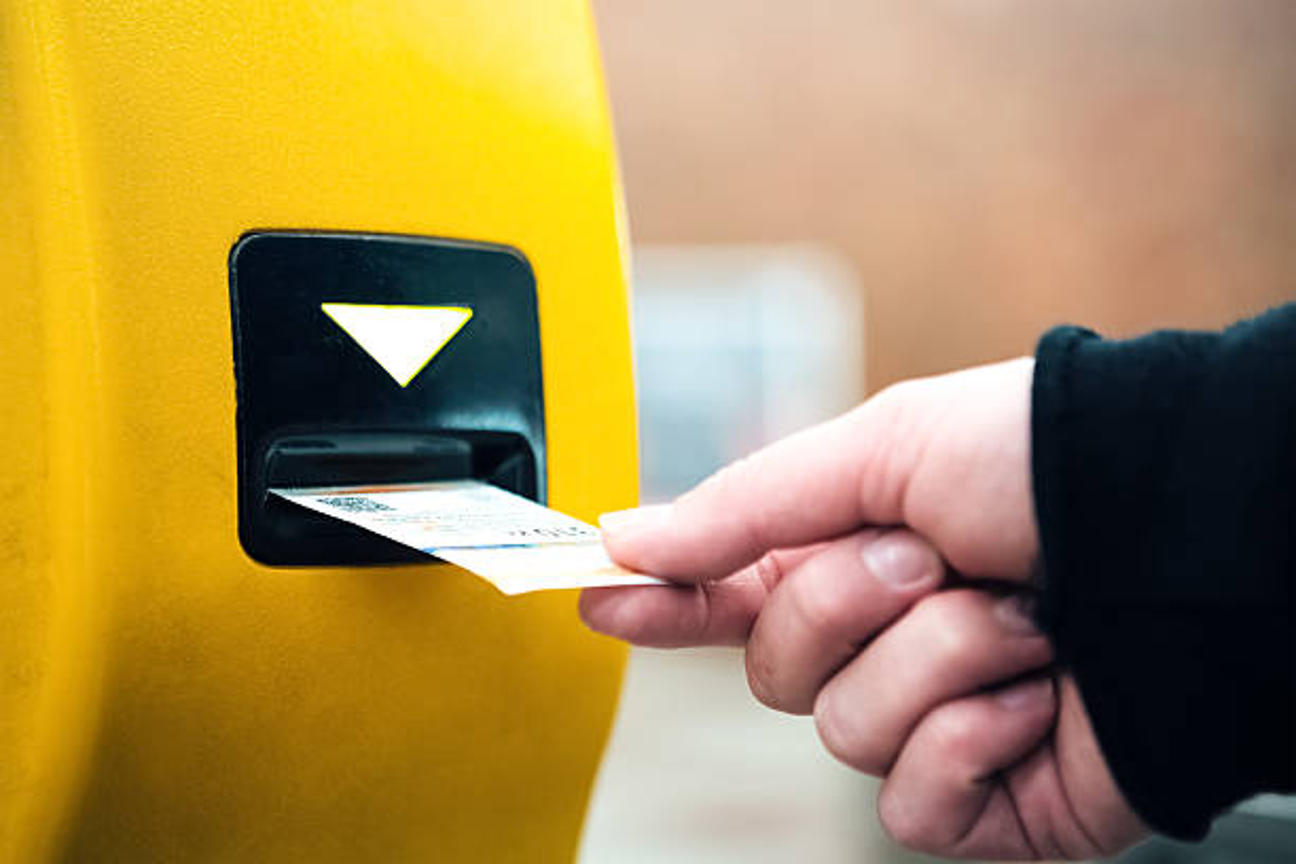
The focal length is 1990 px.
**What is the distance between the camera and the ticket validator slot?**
38.0 centimeters, roughly.

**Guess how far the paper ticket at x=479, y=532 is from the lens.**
Around 36.1 centimeters.

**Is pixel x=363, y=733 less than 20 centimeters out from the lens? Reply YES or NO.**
NO

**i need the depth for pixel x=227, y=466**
The depth is 36.3 centimeters.

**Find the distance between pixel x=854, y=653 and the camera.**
I'd estimate 37.9 centimeters.

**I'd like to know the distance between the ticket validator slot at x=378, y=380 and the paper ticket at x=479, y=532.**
Just about 4.0 centimeters.

